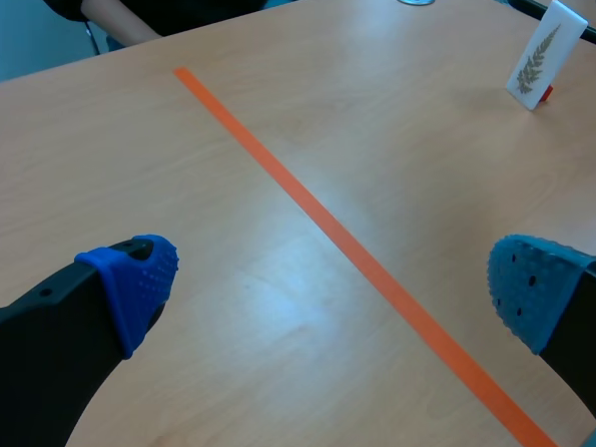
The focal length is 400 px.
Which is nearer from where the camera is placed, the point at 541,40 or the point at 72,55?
the point at 541,40

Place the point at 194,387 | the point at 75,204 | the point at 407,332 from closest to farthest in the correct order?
1. the point at 194,387
2. the point at 407,332
3. the point at 75,204

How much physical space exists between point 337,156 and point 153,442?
12.28 inches

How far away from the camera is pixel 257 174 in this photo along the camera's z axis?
0.413 m

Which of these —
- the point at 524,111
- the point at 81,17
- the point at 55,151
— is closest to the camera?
the point at 55,151

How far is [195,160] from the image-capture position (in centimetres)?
42.3

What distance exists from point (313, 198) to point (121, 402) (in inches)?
9.38

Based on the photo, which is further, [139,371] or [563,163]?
[563,163]

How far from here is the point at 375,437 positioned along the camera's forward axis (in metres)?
0.265

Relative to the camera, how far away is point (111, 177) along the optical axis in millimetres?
406

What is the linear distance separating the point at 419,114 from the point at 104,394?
432 millimetres

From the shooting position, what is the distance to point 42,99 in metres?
0.481

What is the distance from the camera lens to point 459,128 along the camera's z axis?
465 millimetres

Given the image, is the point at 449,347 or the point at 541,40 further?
the point at 541,40

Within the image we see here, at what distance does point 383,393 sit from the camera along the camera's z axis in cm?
28.3

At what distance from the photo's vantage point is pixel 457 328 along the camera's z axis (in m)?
0.314

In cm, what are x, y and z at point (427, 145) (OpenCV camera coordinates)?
(14.6, -8.8, 44.6)

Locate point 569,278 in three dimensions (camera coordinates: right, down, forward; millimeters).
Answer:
(56, 11, 79)

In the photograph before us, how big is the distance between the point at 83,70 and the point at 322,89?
0.313 meters

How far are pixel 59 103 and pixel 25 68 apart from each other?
0.562 meters

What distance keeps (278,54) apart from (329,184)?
251 millimetres

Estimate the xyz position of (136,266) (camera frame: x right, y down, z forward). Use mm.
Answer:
(-38, 10, 92)

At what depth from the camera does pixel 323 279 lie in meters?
0.340
